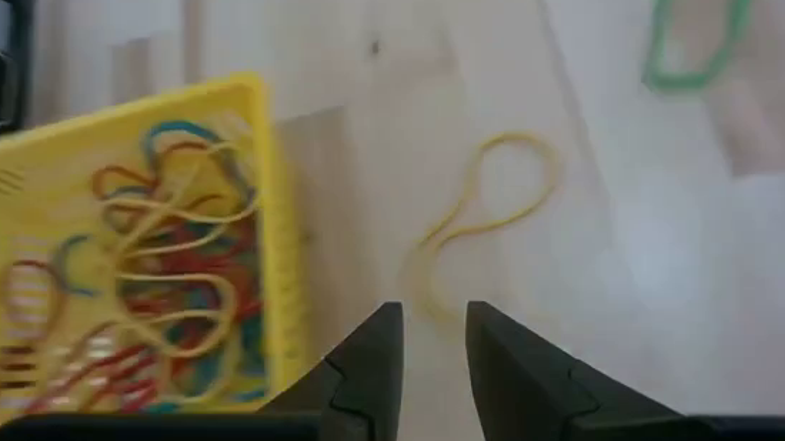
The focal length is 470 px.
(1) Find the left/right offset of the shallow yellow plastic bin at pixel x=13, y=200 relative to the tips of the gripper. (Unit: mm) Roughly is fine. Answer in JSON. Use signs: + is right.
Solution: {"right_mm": -173}
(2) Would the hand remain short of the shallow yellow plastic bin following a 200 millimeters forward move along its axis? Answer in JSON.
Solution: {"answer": false}
